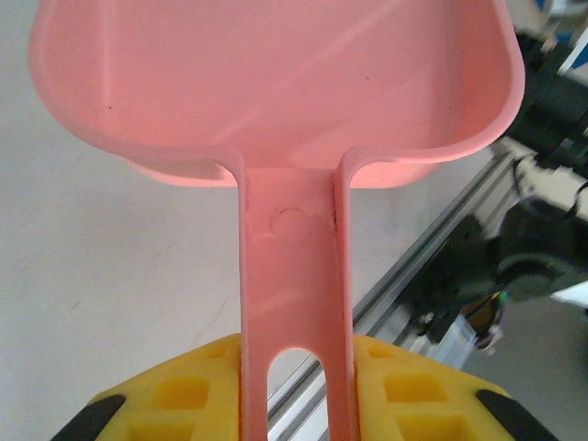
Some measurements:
Please report the distance between the lens and the dustpan located at (277, 92).
A. 13.0 centimetres
B. 21.1 centimetres

A

depth from camera for pixel (58, 129)
A. 8.6 centimetres
B. 26.2 centimetres
C. 18.1 centimetres
D. 12.4 centimetres

B

Depth estimate for pixel (443, 131), please.
A. 12.7 centimetres
B. 19.9 centimetres

A

If I'm looking through this camera, how far away is pixel (251, 199)?
A. 3.7 centimetres
B. 8.5 centimetres
C. 5.6 centimetres
D. 2.5 centimetres

B

What's the depth to pixel (538, 44)?
A. 23.7 centimetres
B. 15.5 centimetres

A

Tell me the distance from the viewpoint to pixel (412, 295).
A. 40.6 centimetres
B. 27.2 centimetres

A

What distance is pixel (513, 88) from the camera at?
A. 6.7 centimetres
B. 10.1 centimetres
C. 15.3 centimetres
D. 4.4 centimetres

B

